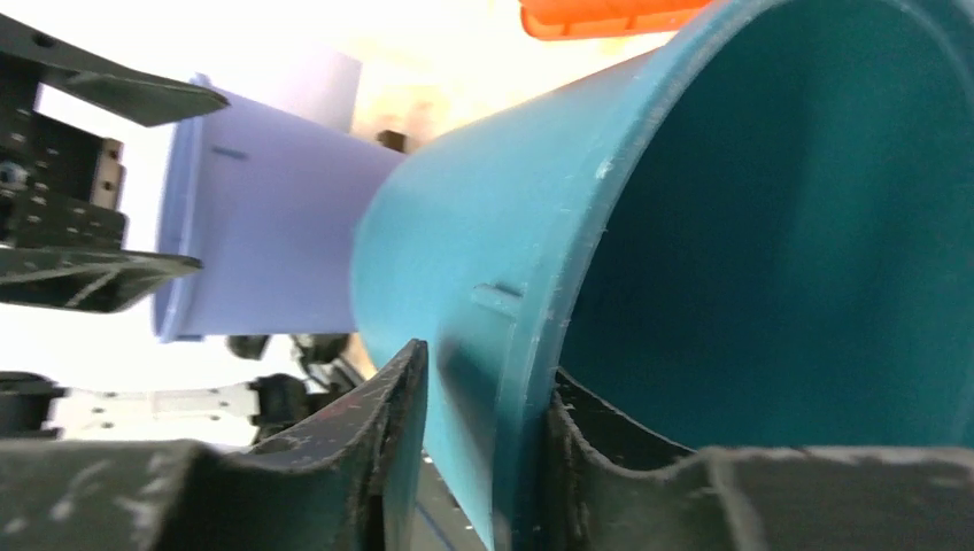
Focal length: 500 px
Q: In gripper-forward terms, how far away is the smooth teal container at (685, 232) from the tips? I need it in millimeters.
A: 72 millimeters
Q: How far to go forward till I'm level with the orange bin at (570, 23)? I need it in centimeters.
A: 39.4 centimeters
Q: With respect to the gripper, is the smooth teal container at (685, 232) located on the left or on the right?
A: right
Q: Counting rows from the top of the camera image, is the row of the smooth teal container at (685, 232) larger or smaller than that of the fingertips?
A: smaller
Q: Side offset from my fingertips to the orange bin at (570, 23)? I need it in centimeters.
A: right: 8.2 centimeters
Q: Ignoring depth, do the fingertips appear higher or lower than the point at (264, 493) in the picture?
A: higher
